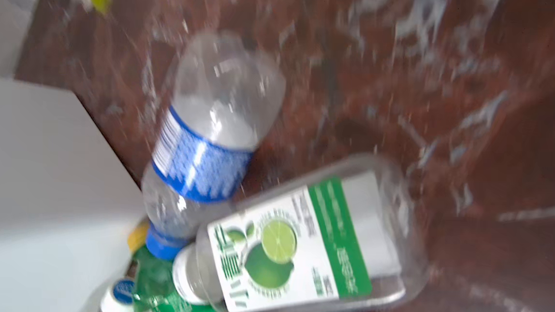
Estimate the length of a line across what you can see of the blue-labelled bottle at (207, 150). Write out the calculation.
True span ≈ 5.7 cm
Endpoints: (159, 134), (247, 163)
Span in the image = √((247 − 159)² + (163 − 134)²) = 93 px
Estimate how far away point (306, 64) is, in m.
0.200
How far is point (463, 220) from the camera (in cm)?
15.7
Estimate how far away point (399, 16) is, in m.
0.166
